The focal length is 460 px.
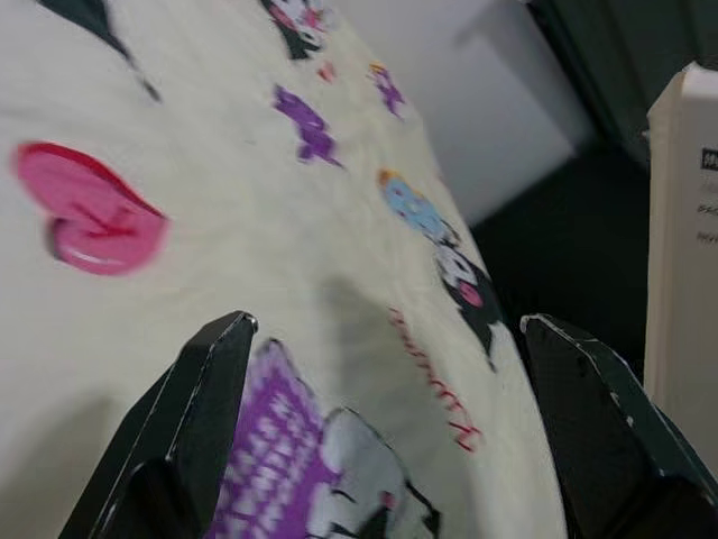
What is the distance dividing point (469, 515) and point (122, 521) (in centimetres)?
32.4

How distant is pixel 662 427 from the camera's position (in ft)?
0.23

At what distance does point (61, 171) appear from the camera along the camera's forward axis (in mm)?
206

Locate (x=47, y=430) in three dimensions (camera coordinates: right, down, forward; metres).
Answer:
(-0.099, 0.053, 0.142)

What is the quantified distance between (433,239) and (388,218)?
4.09 inches

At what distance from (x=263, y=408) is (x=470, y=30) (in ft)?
2.90

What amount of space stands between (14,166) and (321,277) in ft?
0.65

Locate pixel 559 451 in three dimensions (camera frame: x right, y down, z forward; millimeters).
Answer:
(40, 38, 92)

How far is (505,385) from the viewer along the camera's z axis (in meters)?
0.50

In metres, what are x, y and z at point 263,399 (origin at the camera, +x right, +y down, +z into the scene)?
(-0.047, 0.064, 0.216)

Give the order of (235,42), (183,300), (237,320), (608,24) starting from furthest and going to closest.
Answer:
(608,24) → (235,42) → (183,300) → (237,320)

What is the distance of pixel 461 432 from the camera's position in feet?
1.27

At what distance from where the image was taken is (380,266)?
44.5 cm

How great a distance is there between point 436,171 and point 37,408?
0.76 m

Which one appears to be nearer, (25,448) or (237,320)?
(237,320)

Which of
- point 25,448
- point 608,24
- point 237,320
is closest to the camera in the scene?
point 237,320

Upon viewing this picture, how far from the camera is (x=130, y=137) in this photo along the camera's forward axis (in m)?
0.26

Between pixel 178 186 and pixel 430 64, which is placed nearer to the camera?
pixel 178 186

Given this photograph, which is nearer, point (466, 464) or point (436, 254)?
point (466, 464)

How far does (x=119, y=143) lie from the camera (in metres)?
0.25

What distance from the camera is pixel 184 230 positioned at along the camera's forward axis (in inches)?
9.90

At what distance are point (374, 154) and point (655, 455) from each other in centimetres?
59.1

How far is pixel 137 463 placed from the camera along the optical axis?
0.212 ft
